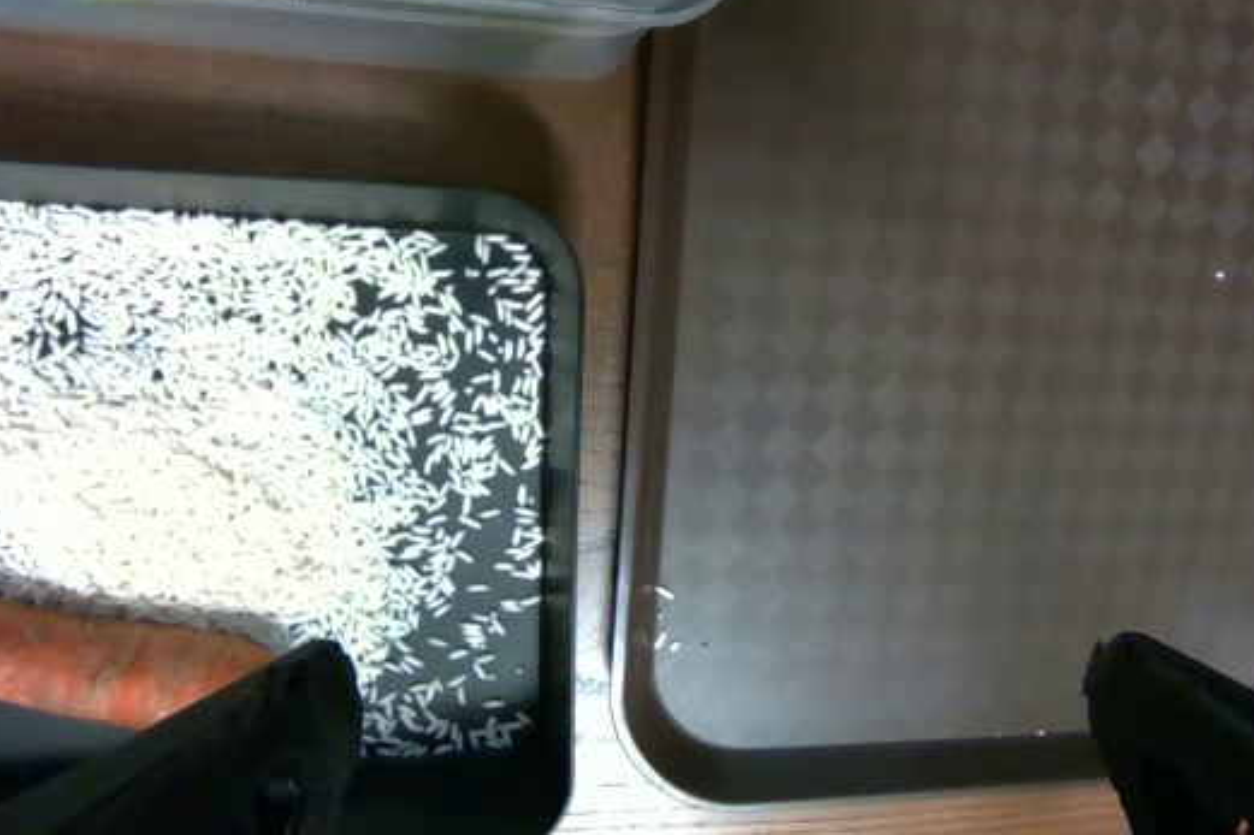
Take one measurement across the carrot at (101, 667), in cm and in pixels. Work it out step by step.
Real size ≈ 2.6 cm
Opposite edges: (93, 720), (109, 618)
Size in the image = √((109 - 93)² + (720 - 618)²) = 103 px
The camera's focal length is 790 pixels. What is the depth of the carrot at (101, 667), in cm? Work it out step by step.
Distance from the camera = focal length · real size / size in the image = 790 · 2.6 / 103 = 19.9 cm
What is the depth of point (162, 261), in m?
0.209
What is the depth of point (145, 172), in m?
0.205
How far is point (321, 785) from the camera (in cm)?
8.7
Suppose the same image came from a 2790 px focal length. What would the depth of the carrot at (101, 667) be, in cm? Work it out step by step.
Distance from the camera = focal length · real size / size in the image = 2790 · 2.6 / 103 = 70.4 cm
